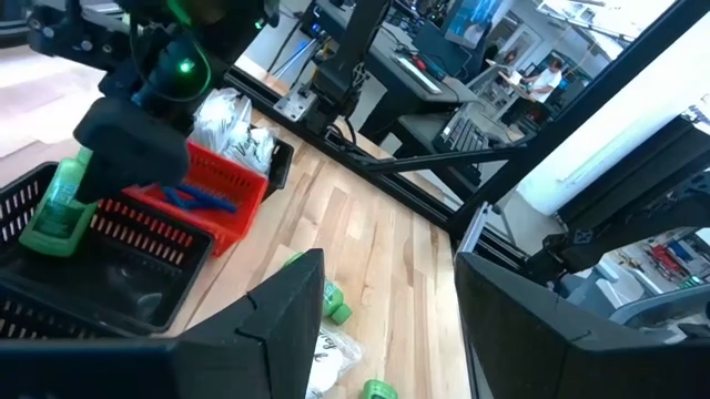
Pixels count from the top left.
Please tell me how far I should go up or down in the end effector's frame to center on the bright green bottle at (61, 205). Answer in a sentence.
The up/down offset of the bright green bottle at (61, 205) from the tool axis, in gripper coordinates, is 44 mm down.
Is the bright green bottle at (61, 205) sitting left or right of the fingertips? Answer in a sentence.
From the hand's current position, the bright green bottle at (61, 205) is to the left.
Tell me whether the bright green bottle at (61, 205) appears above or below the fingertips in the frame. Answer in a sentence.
The bright green bottle at (61, 205) appears above the fingertips in the frame.
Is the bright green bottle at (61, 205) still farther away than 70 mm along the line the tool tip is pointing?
Yes.
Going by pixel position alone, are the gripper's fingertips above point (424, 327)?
Yes.
